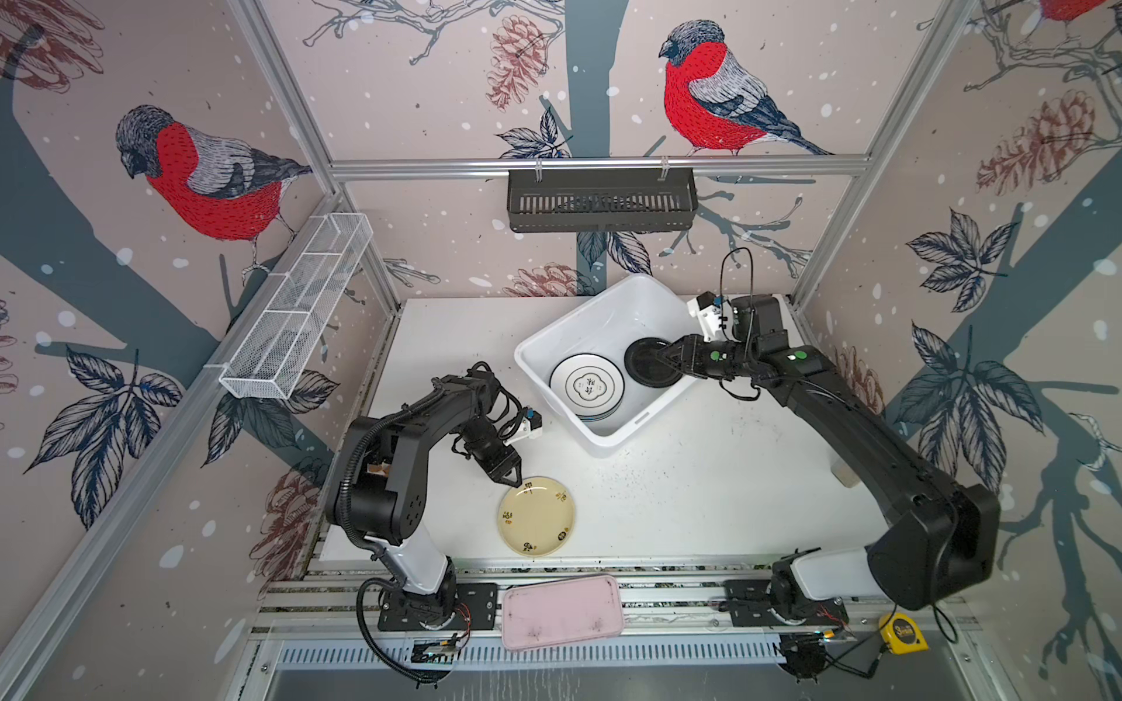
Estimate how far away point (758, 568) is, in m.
0.809
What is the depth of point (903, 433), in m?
0.871
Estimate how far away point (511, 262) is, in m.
1.180
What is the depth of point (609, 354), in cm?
108.8
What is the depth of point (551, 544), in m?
0.808
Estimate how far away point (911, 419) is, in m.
0.846
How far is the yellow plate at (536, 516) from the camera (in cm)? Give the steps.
Physical span ~ 15.6 cm
Endpoints: (501, 534), (572, 498)
Span in pixels = sqrt((572 - 501)**2 + (534 - 498)**2) = 80 px
Focal length ~ 420 px
Depth = focal length * physical span / span in pixels = 420 * 15.6 / 80 = 81.9 cm
